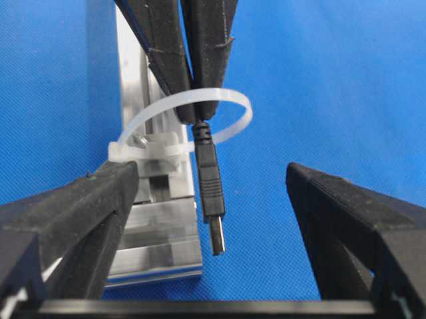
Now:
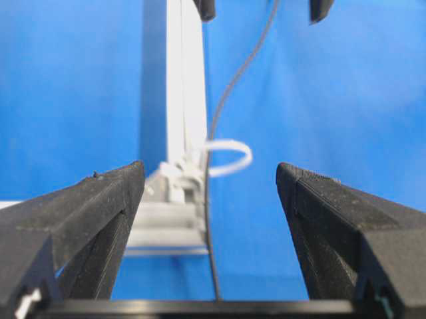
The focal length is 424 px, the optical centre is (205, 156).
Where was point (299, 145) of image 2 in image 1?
[332, 84]
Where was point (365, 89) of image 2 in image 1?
out of view
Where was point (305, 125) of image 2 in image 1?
[336, 54]
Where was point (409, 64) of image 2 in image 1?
out of view
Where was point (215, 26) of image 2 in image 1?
out of view
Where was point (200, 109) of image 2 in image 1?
hidden
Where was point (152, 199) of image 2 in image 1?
hidden
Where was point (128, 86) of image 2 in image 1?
[67, 33]
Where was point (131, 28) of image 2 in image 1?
out of view
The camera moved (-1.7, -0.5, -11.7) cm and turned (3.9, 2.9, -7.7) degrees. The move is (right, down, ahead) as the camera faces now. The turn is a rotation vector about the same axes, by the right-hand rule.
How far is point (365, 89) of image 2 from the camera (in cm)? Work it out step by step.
Match in image 1: out of view, so can't triangulate
Estimated depth ≈ 39.8 cm
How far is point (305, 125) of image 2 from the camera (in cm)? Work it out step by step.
Match in image 1: (336, 54)
Lens distortion: small
With the camera's turn undone = (336, 54) rotated by (-3.9, -2.9, 7.7) degrees = (322, 102)
Shift in y = 102 - 125 = -23 px
Pixels from centre = 102 - 156 = -54 px
Depth = (focal length · move down - pixels from centre · move ahead) / shift = (424 · (-0.5) - (-54) · (-11.7)) / (-23) = (-212 - 631.8) / (-23) = -843.8 / (-23) = 36.7 cm
